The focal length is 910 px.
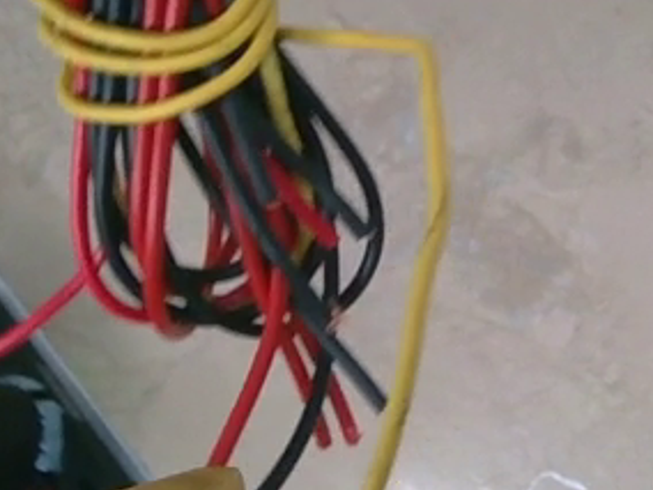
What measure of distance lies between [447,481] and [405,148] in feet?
0.494

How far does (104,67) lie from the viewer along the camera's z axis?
0.142 metres

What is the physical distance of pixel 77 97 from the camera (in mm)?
150

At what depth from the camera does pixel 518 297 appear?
1.242 feet

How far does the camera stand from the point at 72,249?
53.5 cm

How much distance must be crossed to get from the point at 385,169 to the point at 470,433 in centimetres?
12.8

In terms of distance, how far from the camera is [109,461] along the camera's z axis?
0.484 meters

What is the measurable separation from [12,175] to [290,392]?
0.250 metres

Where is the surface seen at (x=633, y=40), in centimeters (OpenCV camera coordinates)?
(13.1, -8.7, 37.0)

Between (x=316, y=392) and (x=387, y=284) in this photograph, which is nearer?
(x=316, y=392)

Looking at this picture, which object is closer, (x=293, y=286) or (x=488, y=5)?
(x=293, y=286)

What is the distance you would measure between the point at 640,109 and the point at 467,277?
0.338ft

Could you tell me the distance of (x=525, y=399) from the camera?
0.369 meters

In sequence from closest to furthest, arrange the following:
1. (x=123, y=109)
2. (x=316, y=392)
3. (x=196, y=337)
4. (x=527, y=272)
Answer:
1. (x=123, y=109)
2. (x=316, y=392)
3. (x=527, y=272)
4. (x=196, y=337)

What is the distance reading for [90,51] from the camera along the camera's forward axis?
0.469ft

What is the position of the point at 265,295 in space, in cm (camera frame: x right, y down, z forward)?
(-1.0, 0.8, 15.8)

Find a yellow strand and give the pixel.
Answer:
(415,330)

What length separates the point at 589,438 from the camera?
1.152 ft
